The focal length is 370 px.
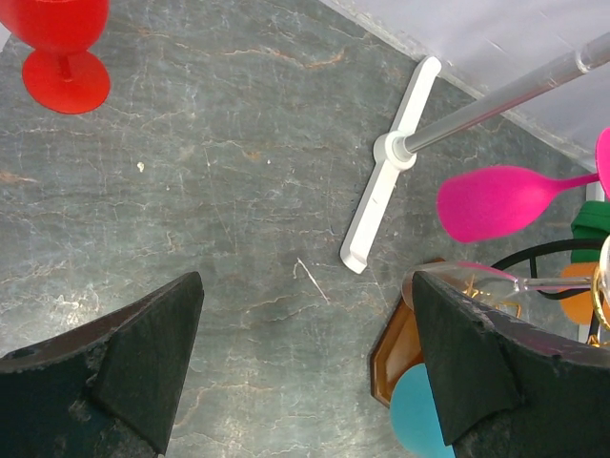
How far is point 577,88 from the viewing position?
1.904 feet

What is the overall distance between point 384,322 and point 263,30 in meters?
0.41

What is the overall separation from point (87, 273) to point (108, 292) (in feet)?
0.09

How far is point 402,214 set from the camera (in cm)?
53.1

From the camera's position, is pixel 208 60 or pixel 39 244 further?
pixel 208 60

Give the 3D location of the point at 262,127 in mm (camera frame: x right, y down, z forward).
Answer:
(-59, -124, 457)

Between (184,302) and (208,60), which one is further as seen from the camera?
(208,60)

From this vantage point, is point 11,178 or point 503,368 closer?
point 503,368

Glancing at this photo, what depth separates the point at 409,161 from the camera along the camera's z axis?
50.8cm

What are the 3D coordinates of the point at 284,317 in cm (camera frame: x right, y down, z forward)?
(-3.1, 10.2, 42.9)

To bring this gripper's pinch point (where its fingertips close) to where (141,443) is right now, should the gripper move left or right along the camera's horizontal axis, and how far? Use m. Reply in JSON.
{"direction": "left", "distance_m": 0.042}

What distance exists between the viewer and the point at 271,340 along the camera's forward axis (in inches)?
16.46

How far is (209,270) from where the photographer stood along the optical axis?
1.317ft

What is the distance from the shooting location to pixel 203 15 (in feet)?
1.47

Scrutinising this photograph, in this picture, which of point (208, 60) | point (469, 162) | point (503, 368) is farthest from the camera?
point (469, 162)

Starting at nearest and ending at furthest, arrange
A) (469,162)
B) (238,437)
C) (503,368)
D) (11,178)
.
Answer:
1. (503,368)
2. (11,178)
3. (238,437)
4. (469,162)

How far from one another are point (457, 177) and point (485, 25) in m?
0.26

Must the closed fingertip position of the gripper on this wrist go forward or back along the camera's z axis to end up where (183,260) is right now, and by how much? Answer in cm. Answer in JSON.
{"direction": "forward", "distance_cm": 24.2}

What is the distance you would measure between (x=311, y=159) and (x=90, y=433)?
0.43 metres

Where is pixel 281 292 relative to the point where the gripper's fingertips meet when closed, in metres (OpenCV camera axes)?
(-0.032, 0.055, 0.283)

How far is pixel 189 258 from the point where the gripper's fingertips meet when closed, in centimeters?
27.6

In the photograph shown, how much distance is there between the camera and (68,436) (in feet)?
0.23

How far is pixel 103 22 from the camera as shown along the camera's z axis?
280 mm

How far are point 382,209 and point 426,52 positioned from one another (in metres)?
0.28

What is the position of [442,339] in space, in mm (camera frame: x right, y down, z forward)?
(40, 34, 112)

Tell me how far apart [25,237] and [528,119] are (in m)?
0.77

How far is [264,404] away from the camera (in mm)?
403
